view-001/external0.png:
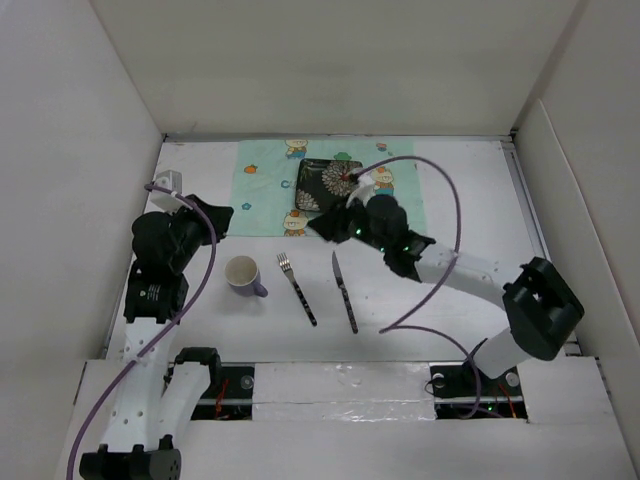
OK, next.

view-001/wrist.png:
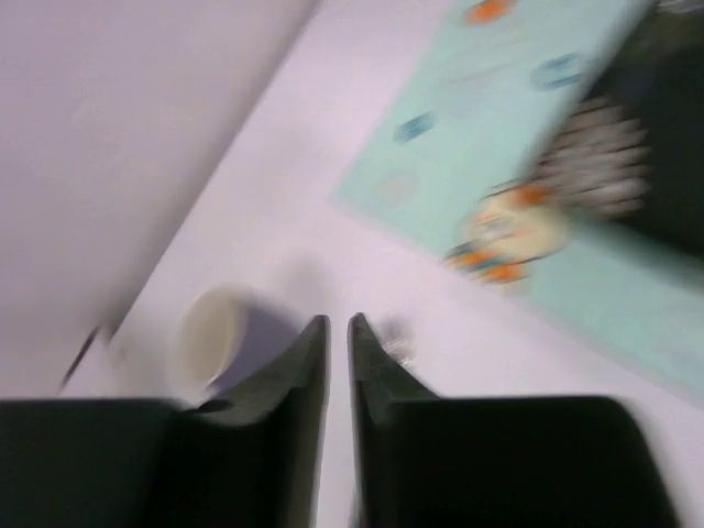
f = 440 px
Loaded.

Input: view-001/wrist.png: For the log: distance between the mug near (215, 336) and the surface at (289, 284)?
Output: Measured in 3D, the distance from the mug near (215, 336) to the surface at (289, 284) is 4.8 inches.
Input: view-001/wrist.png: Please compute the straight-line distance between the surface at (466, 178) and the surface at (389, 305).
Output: The direct distance between the surface at (466, 178) and the surface at (389, 305) works out to 4.9 inches.
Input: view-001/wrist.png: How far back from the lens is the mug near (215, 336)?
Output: Along the camera's viewing axis, the mug near (215, 336) is 13.7 inches out.
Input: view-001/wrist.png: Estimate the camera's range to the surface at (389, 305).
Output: The surface at (389, 305) is at a depth of 14.6 inches.
